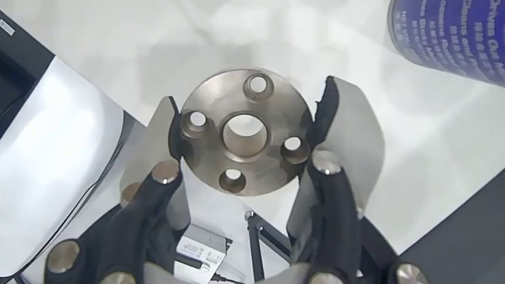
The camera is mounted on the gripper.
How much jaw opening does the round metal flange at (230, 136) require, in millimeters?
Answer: 49 mm
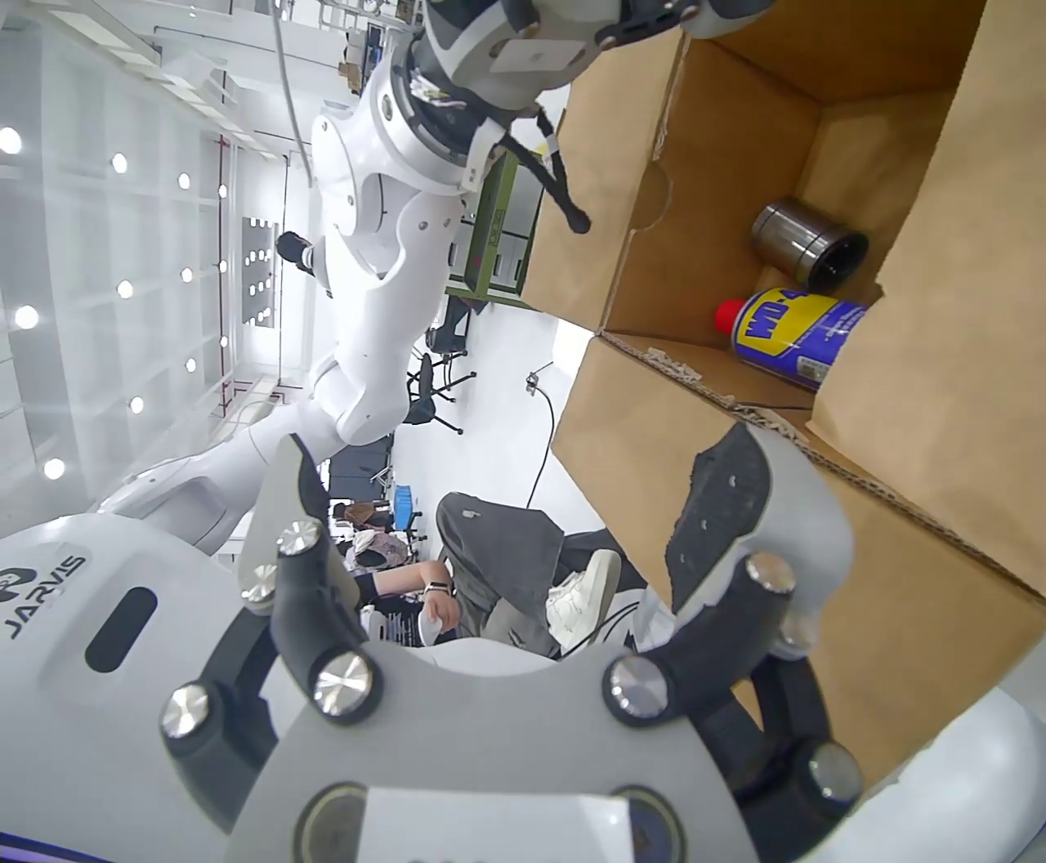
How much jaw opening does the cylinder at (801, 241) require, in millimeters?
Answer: 49 mm
